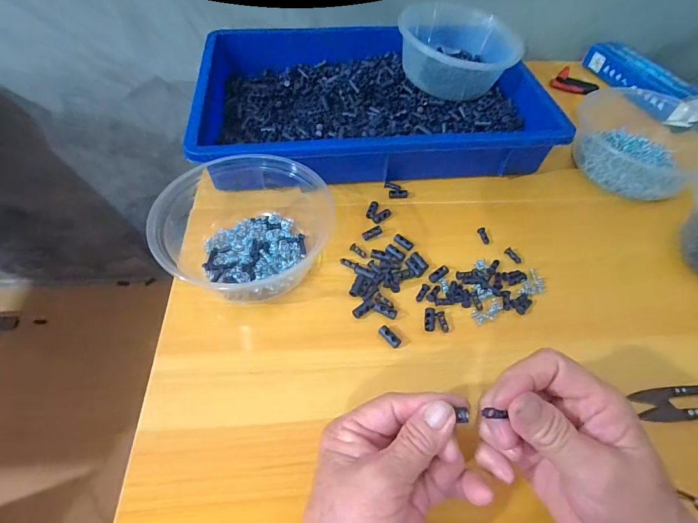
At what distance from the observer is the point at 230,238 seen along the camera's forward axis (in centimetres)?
35.0

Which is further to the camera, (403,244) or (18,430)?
(18,430)

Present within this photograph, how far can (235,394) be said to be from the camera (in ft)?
0.943

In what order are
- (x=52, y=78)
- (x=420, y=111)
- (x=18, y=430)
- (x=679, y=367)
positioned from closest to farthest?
(x=679, y=367) < (x=420, y=111) < (x=52, y=78) < (x=18, y=430)

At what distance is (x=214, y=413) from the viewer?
0.278 meters

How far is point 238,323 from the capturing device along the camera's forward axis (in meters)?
0.316

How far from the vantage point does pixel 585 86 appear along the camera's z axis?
0.525 m

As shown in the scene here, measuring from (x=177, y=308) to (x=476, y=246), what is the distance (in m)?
0.264

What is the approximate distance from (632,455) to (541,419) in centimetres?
4.1

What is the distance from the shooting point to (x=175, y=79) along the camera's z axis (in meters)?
0.583

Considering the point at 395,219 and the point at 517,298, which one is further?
the point at 395,219

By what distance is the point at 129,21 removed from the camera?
0.536m

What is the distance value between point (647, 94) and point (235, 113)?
52.2cm

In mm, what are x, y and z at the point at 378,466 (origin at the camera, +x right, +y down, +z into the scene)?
(14, 98, 189)

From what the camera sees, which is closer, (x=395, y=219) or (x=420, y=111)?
(x=395, y=219)

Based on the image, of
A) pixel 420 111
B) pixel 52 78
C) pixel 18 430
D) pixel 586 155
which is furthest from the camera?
pixel 18 430

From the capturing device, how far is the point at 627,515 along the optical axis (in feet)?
0.577

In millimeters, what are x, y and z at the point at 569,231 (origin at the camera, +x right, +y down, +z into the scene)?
(212, -29, 380)

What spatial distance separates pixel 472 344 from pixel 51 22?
67.4 centimetres

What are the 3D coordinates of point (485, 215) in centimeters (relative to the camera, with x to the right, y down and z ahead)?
(13.4, -4.5, 38.7)

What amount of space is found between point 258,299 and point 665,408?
30.6 cm

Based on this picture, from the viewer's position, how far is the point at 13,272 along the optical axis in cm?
90.1

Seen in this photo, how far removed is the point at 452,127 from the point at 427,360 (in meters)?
0.281
